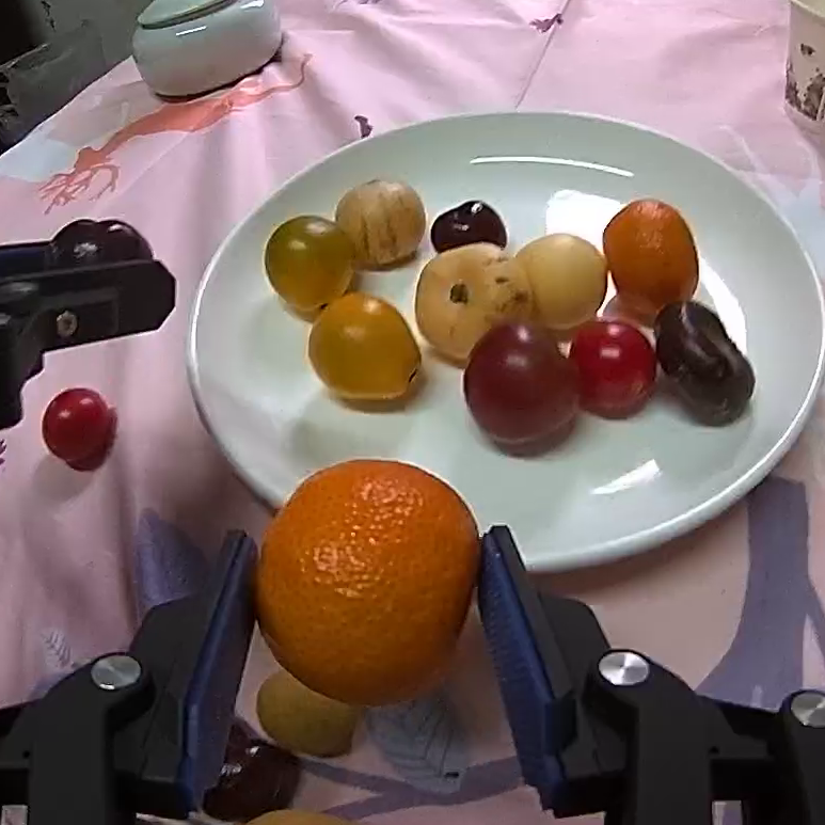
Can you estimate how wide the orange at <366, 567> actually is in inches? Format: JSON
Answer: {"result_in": 1.5}
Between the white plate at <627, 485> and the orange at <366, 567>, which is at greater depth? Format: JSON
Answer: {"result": "white plate"}
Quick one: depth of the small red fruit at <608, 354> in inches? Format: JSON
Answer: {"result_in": 8.4}
